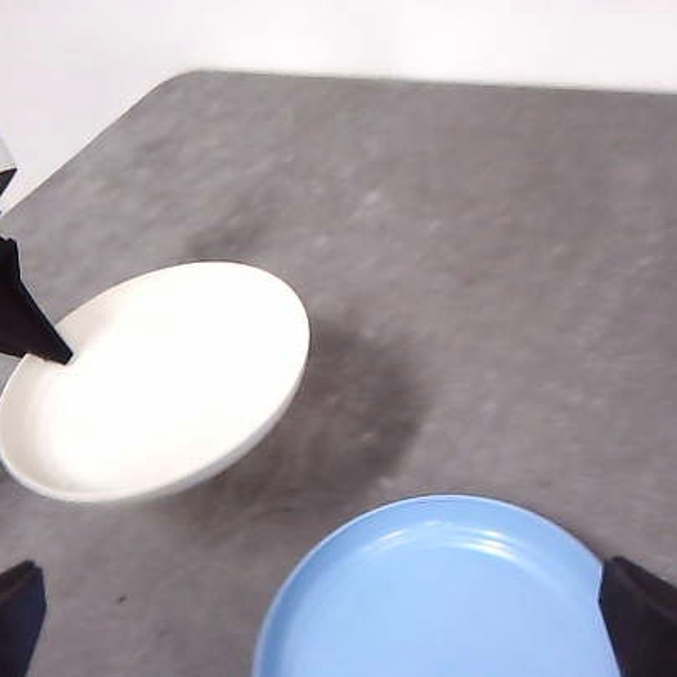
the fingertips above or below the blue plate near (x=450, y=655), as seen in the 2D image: Above.
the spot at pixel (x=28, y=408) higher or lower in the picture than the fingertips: Higher.
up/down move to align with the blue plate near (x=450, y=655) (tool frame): 20 centimeters down.
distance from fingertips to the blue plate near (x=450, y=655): 31 centimeters.
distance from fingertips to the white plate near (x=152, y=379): 37 centimeters.
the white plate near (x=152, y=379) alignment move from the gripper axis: 11 centimeters to the left / 9 centimeters down.
